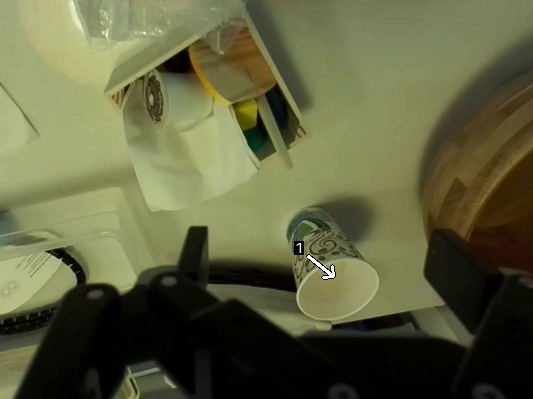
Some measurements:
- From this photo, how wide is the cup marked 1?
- About 7.6 centimeters
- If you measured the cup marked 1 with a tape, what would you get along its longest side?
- About 12.2 centimeters
